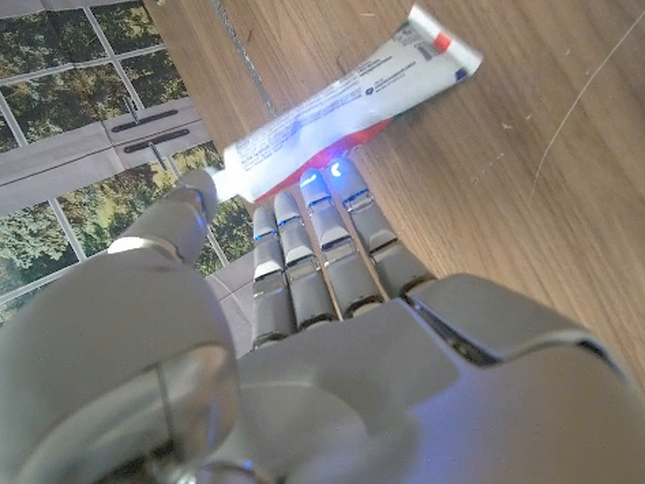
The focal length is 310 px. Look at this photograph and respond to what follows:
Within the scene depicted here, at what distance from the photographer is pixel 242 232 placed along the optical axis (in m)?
0.604

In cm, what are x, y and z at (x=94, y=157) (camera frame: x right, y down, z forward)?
(-41.0, -13.9, 53.1)

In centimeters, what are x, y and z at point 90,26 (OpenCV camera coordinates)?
(-46.1, -39.3, 59.2)

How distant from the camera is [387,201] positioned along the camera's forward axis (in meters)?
0.289

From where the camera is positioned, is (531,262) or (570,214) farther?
(531,262)

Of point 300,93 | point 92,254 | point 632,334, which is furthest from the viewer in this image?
point 92,254

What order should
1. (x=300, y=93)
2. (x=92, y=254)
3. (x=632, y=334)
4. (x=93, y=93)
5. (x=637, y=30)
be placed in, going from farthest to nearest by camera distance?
1. (x=93, y=93)
2. (x=92, y=254)
3. (x=300, y=93)
4. (x=632, y=334)
5. (x=637, y=30)

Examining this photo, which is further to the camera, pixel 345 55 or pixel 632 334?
pixel 345 55

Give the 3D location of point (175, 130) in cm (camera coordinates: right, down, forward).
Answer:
(-29.6, -20.6, 60.2)

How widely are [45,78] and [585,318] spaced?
81.1cm

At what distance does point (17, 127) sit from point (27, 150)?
43 mm

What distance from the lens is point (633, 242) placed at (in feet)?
0.536

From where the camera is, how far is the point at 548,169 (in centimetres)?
18.0

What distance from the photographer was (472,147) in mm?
209

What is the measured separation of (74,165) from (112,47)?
25.1 cm

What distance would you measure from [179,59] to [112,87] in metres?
0.137

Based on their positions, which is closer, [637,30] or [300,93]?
[637,30]

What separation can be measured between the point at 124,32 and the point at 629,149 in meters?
0.805

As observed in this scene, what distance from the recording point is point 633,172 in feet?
0.505

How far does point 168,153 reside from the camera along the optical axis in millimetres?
585

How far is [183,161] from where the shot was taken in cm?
59.3

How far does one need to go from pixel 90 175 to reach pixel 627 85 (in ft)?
2.179

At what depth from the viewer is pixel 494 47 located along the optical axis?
0.178 metres
